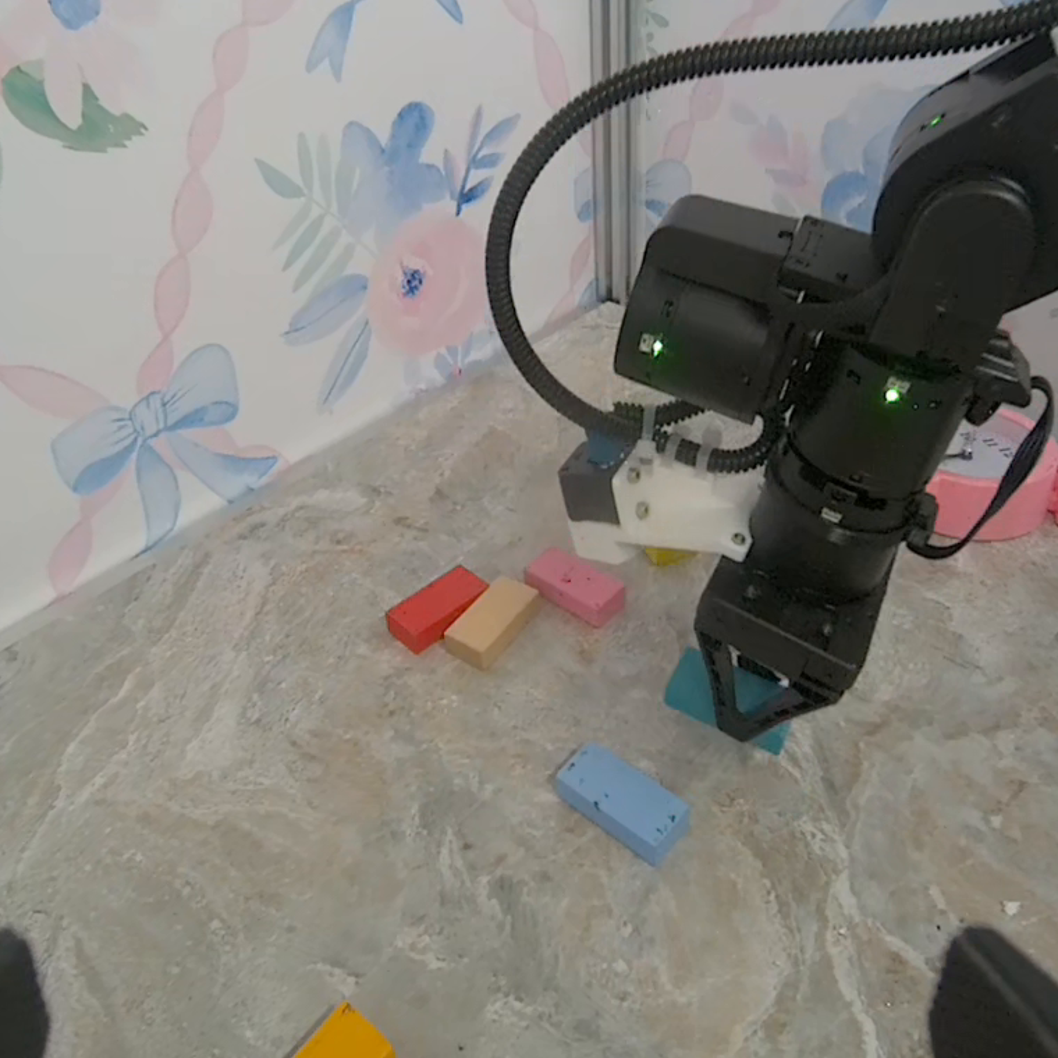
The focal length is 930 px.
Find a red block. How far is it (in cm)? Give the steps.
Location: (437, 606)
Edge pixels: (395, 638), (480, 579)
Apparent span = sqrt((480 - 395)^2 + (638 - 579)^2) = 103 px
Real span: about 6.3 cm
Distance from the camera = focal length * real span / apparent span = 930 * 6.3 / 103 = 56.9 cm
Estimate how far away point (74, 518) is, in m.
0.645
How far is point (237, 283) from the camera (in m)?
0.691
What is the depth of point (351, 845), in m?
0.454
